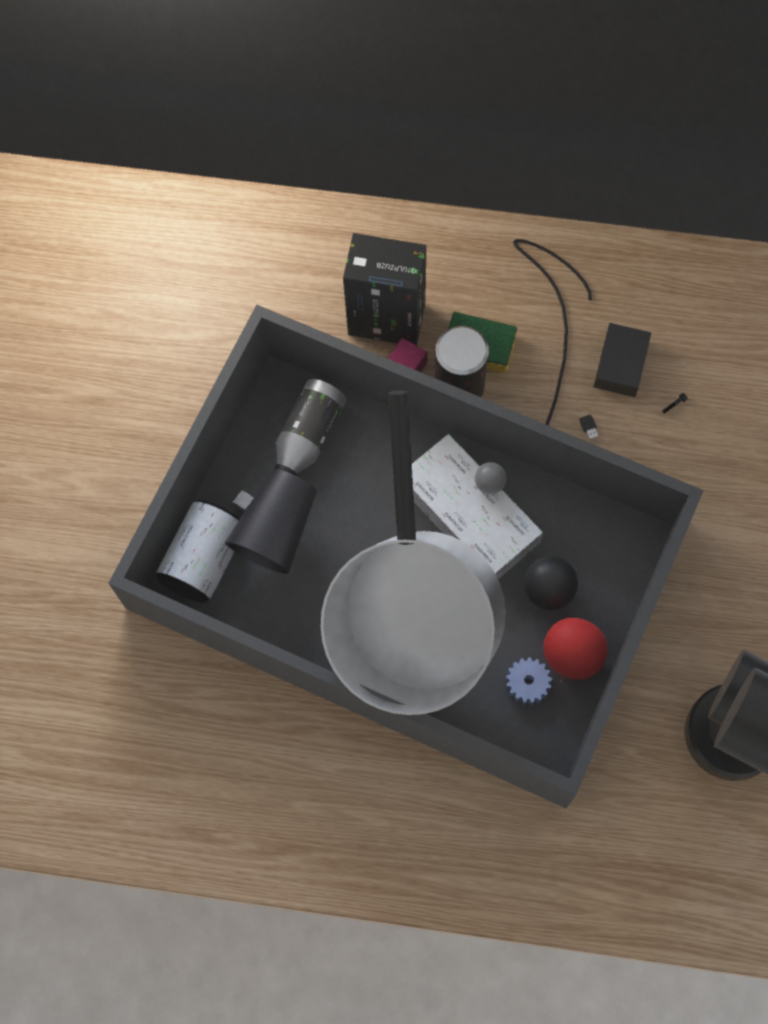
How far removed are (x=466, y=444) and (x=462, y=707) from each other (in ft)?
1.13

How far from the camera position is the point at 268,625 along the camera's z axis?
76.47 inches

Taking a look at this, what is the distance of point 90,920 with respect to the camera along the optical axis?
2.74 m

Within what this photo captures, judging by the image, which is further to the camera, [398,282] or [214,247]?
[214,247]

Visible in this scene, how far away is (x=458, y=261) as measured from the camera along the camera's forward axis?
2100 mm

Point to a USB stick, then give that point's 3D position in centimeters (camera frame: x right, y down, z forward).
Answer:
[589,426], at (26.7, -11.1, 201.3)

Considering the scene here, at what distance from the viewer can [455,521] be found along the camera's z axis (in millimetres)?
1933

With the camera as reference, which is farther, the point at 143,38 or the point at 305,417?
the point at 143,38

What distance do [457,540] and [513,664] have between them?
18.4 cm

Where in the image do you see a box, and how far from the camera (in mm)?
[471,507], 1939 mm

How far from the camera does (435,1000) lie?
2692 mm

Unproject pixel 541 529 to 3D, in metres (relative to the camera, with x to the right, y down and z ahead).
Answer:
(0.201, 0.022, 1.976)

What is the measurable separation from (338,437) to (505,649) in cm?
35.3

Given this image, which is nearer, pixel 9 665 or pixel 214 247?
pixel 9 665

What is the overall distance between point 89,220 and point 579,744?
3.174 feet

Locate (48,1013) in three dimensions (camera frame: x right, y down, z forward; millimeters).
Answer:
(-583, 871, 2696)

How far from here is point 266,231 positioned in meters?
2.12

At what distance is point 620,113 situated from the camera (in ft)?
6.91

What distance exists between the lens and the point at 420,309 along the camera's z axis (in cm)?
200.9
